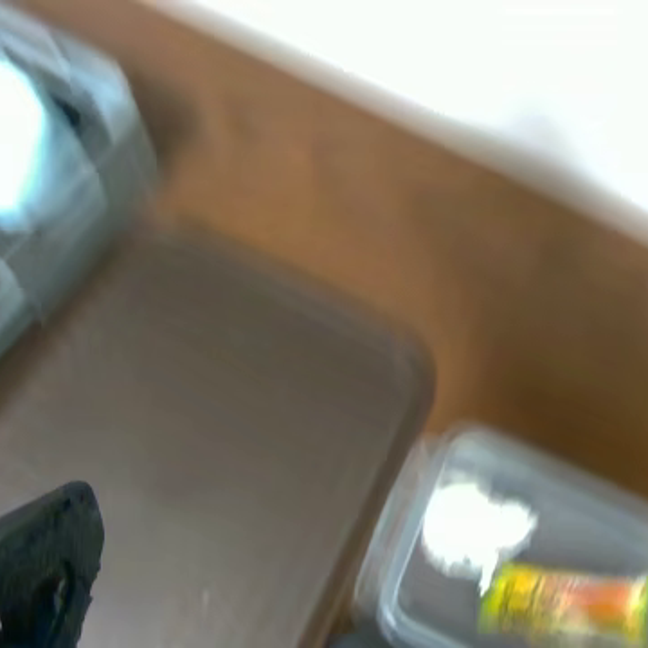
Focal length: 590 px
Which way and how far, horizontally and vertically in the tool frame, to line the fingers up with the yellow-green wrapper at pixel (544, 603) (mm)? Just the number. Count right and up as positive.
119, -299
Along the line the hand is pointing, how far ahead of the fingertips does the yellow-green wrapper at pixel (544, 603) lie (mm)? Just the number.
234
